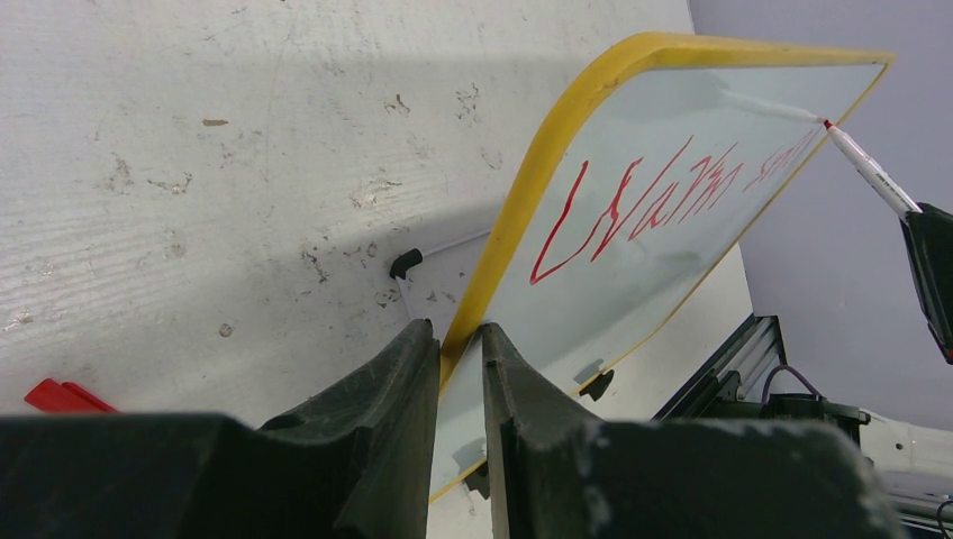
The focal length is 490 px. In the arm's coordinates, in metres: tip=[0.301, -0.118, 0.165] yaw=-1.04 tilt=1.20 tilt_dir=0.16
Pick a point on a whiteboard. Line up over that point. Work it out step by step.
Whiteboard: pixel (663, 156)
Spot straight below the gripper: (457, 330)
Error right in the image ≈ 0.047 m
Error up in the image ≈ 0.057 m
Image right, in the arm's axes = (cos(yaw), sin(yaw)) = (cos(-1.04), sin(-1.04)) = (0.506, -0.862)
Image up, in the arm's axes = (-sin(yaw), cos(yaw)) = (0.862, 0.506)
Move = error right × image right + error up × image up = 0.047 × (0.506, -0.862) + 0.057 × (0.862, 0.506) = (0.073, -0.012) m
New position = tip + move = (0.301, -0.118) + (0.073, -0.012) = (0.374, -0.130) m
Distance to move = √(0.073² + (-0.012)²) = 0.074 m
Already lined up (within 0.02 m)? 0.074 ≥ 0.02, so no
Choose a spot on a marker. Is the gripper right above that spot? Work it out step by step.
Marker: pixel (868, 167)
Spot straight below the gripper: (457, 330)
Error right in the image ≈ 0.270 m
Error up in the image ≈ 0.110 m
Image right, in the arm's axes = (cos(yaw), sin(yaw)) = (cos(-1.04), sin(-1.04)) = (0.506, -0.862)
Image up, in the arm's axes = (-sin(yaw), cos(yaw)) = (0.862, 0.506)
Move = error right × image right + error up × image up = 0.270 × (0.506, -0.862) + 0.110 × (0.862, 0.506) = (0.231, -0.177) m
New position = tip + move = (0.301, -0.118) + (0.231, -0.177) = (0.532, -0.295) m
Distance to move = √(0.231² + (-0.177)²) = 0.291 m
Lined up (within 0.02 m)? 0.291 ≥ 0.02, so no
